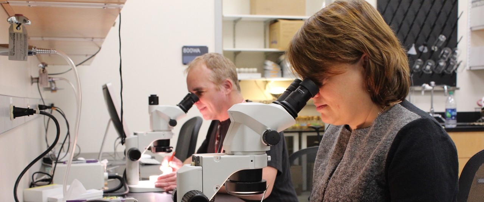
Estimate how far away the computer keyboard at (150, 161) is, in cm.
239.5
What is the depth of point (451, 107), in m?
3.758
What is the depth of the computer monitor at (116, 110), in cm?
192.6
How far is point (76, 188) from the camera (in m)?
1.306
